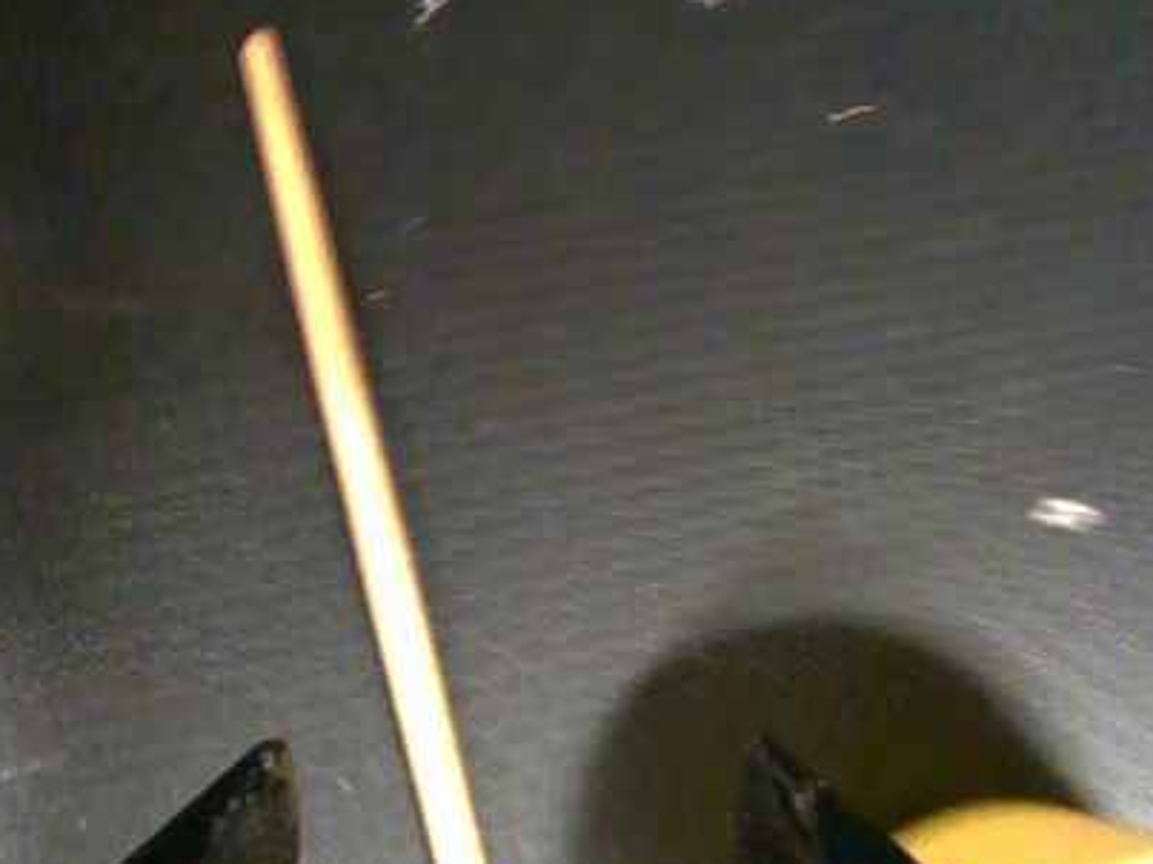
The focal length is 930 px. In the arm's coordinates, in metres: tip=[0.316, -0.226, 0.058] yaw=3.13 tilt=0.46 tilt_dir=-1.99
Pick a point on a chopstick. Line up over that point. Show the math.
Chopstick: at (356, 487)
Spot straight below the gripper: (444, 645)
Error right in the image ≈ -0.014 m
Error up in the image ≈ 0.027 m
Image right, in the arm's axes = (cos(yaw), sin(yaw)) = (cos(3.13), sin(3.13)) = (-1.000, 0.012)
Image up, in the arm's axes = (-sin(yaw), cos(yaw)) = (-0.012, -1.000)
Move = error right × image right + error up × image up = -0.014 × (-1.000, 0.012) + 0.027 × (-0.012, -1.000) = (0.014, -0.027) m
New position = tip + move = (0.316, -0.226) + (0.014, -0.027) = (0.330, -0.253) m
Distance to move = √(0.014² + (-0.027)²) = 0.030 m
Already lined up (within 0.02 m)? 0.030 ≥ 0.02, so no
